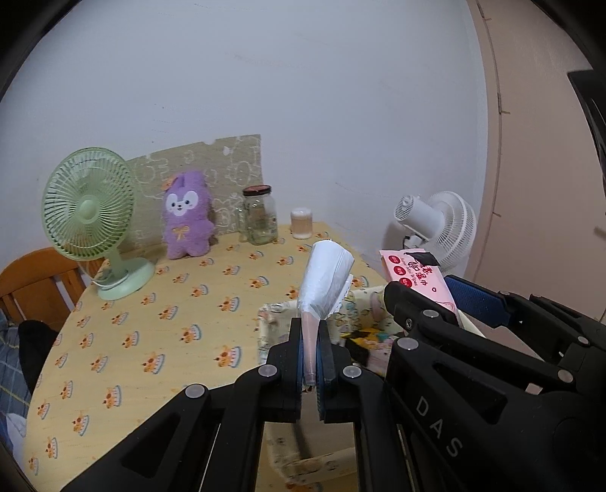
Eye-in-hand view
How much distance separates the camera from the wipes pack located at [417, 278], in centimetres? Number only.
13.8
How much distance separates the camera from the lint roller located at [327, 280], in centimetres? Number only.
12.5
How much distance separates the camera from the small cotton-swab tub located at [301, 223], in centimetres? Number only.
59.7
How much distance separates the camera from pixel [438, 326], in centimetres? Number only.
7.5
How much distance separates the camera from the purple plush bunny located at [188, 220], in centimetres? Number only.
51.3
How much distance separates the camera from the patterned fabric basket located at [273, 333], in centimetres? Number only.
21.4
